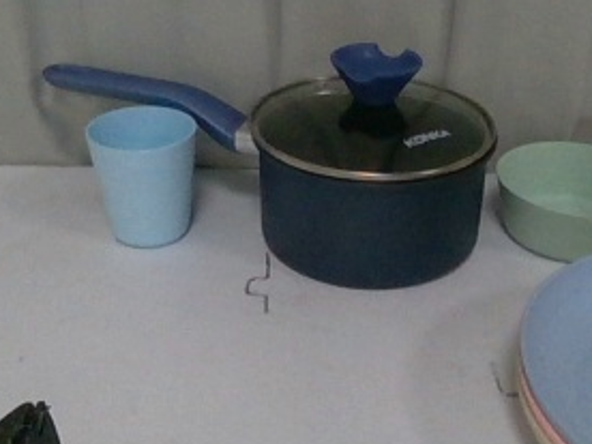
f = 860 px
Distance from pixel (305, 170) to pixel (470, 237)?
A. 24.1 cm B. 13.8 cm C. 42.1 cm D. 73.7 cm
B
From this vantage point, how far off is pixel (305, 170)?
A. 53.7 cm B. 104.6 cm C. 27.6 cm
A
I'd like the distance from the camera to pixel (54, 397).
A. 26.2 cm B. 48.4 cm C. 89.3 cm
B
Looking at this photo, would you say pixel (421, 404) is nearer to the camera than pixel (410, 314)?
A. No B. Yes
B
